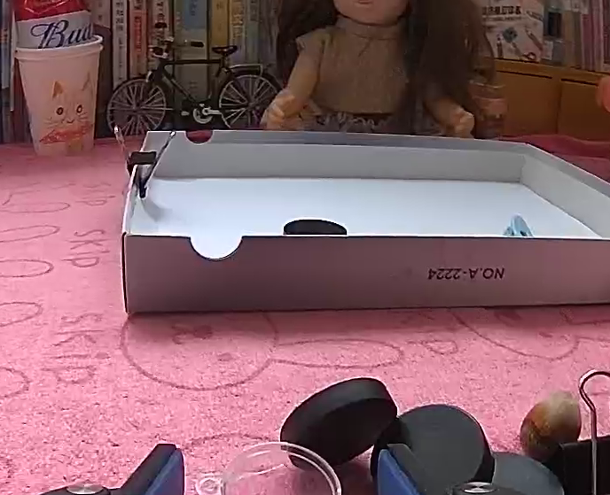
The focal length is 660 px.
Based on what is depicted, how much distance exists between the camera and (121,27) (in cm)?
60.5

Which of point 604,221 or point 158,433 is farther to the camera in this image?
point 604,221

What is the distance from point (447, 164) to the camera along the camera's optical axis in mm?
513

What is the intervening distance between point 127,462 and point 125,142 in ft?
1.501

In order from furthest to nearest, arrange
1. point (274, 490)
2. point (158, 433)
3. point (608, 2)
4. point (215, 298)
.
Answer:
1. point (608, 2)
2. point (215, 298)
3. point (158, 433)
4. point (274, 490)

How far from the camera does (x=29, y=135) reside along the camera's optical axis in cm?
59.0

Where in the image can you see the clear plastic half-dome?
(279, 488)

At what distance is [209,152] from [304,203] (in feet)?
0.302

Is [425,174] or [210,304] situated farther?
[425,174]

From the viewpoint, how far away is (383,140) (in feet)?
1.646

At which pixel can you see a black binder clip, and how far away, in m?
(608, 454), 0.179 m

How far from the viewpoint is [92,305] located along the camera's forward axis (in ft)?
0.917

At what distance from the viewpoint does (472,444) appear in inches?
6.14

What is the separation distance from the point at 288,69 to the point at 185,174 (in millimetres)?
188

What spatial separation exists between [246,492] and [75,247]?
211 mm

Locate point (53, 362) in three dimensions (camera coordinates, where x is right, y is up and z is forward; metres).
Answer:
(-0.095, -0.042, 0.234)

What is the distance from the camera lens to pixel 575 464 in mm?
178

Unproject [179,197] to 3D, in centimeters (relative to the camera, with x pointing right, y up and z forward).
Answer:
(-8.1, 3.3, 42.4)

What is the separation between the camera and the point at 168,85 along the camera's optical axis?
2.025 feet
